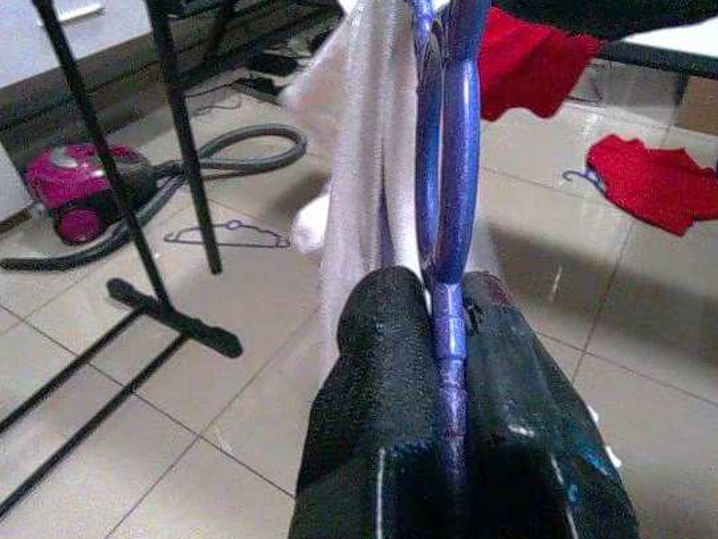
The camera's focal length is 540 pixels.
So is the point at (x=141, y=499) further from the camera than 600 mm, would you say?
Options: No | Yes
Yes
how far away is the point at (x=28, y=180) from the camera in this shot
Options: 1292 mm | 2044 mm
1292 mm
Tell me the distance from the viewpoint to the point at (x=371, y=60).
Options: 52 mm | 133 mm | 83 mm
133 mm
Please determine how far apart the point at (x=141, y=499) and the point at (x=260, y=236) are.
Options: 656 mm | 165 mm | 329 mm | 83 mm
656 mm
